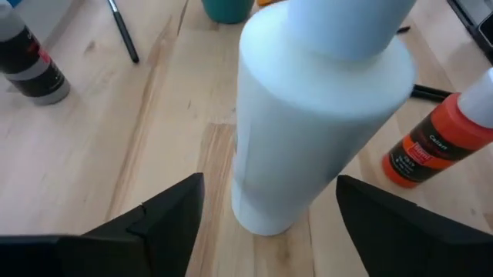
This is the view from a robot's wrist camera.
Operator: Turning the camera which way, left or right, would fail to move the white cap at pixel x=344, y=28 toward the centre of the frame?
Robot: Left.
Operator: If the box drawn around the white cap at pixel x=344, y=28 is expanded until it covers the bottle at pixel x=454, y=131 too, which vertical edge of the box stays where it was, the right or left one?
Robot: Left.
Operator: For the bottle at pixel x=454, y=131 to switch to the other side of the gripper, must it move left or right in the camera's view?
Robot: Left.
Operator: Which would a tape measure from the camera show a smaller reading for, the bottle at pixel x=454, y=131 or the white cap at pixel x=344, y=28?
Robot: The white cap.
